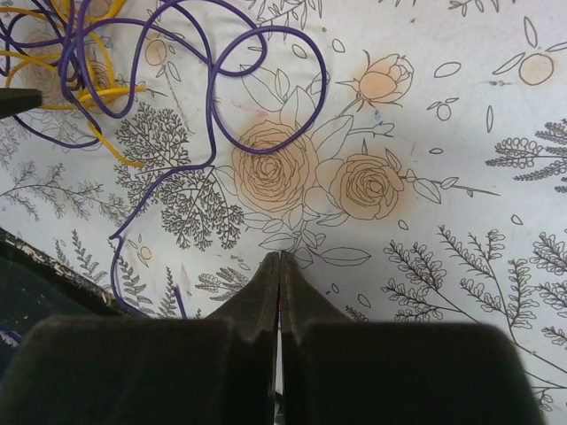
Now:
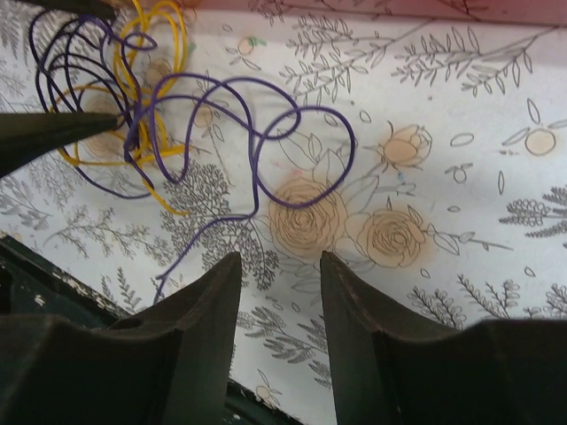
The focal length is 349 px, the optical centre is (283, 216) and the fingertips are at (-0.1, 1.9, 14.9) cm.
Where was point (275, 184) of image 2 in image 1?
[239, 129]
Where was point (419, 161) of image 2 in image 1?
[399, 97]
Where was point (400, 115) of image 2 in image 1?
[377, 42]
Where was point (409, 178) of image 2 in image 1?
[387, 117]
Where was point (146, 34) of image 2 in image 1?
out of view
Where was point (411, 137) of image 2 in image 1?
[390, 68]
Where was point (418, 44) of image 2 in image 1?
out of view
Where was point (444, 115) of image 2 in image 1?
[428, 41]
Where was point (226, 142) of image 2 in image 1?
[183, 82]
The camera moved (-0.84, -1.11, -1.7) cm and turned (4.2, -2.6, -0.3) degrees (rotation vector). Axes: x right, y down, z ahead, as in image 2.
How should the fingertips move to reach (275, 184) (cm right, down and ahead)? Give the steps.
Same point in image 1: (239, 129)
Lens distortion: small
Without the rotation = (239, 129) rotated by (-4.2, 2.6, 0.3) degrees = (256, 156)
Disparity in y = 156 − 184 = -28 px
Pixels from centre = 156 − 216 = -60 px
Depth = (focal length × move down − pixels from centre × move ahead) / disparity = (349 × (-1.11) − (-60) × (-1.7)) / (-28) = (-387.39 − 102) / (-28) = -489.39 / (-28) = 17.5 cm
Right of the camera = (x − centre x) × depth / focal length = (275 − 283) × 17.5 / 349 = -0.4 cm
Down from the camera = (y − centre y) × depth / focal length = (184 − 216) × 17.5 / 349 = -1.6 cm
Offset = (right, down, depth) − fingertips = (-0.4, -1.6, 17.5) − (-0.1, 1.9, 14.9) = (-0.3, -3.5, 2.6) cm
Is that point where the fingertips would close? no
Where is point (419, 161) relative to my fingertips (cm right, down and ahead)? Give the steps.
Same point in image 1: (399, 97)
Lens distortion: small
Without the rotation = (399, 97) rotated by (-4.2, 2.6, 0.3) degrees = (415, 124)
Disparity in y = 124 − 161 = -37 px
Pixels from centre = 124 − 216 = -92 px
Depth = (focal length × move down − pixels from centre × move ahead) / disparity = (349 × (-1.11) − (-92) × (-1.7)) / (-37) = (-387.39 − 156.4) / (-37) = -543.79 / (-37) = 14.7 cm
Right of the camera = (x − centre x) × depth / focal length = (419 − 283) × 14.7 / 349 = 5.7 cm
Down from the camera = (y − centre y) × depth / focal length = (161 − 216) × 14.7 / 349 = -2.3 cm
Offset = (right, down, depth) − fingertips = (5.7, -2.3, 14.7) − (-0.1, 1.9, 14.9) = (5.8, -4.2, -0.2) cm
Is that point where the fingertips would close? no
